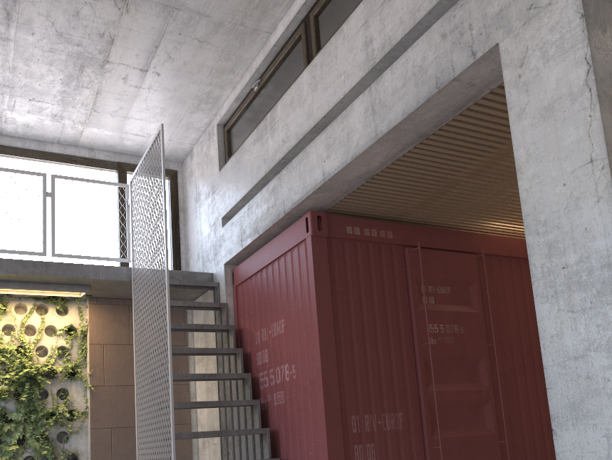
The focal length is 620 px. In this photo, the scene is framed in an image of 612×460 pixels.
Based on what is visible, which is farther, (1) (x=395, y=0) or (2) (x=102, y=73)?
(2) (x=102, y=73)

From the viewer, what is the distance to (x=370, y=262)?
590 cm

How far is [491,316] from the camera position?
20.2 ft

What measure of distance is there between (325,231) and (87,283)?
2968mm

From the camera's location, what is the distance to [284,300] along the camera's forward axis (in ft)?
19.8

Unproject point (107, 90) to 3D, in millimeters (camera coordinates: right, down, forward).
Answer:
(-2177, -1506, 7230)

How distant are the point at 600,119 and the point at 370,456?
3384 millimetres

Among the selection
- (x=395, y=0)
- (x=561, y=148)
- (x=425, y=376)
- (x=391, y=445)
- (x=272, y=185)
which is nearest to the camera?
(x=561, y=148)

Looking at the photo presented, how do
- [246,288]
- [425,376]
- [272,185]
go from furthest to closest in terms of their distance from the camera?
[246,288] → [272,185] → [425,376]

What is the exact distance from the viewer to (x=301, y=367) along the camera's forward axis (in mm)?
5620

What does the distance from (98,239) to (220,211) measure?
1.77m

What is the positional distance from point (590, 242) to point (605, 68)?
851mm

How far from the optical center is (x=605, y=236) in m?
2.90

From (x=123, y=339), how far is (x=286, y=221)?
289cm

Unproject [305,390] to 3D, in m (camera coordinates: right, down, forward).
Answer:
(-0.01, 1.44, 5.49)

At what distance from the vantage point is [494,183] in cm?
561

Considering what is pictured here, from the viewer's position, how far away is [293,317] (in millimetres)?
5837

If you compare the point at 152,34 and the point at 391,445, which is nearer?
the point at 391,445

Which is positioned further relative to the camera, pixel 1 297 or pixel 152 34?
pixel 1 297

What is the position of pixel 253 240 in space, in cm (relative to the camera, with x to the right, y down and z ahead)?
(-55, 11, 654)

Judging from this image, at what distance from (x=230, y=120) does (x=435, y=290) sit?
10.5ft

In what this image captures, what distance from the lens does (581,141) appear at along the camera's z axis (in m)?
3.10

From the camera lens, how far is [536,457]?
611 cm
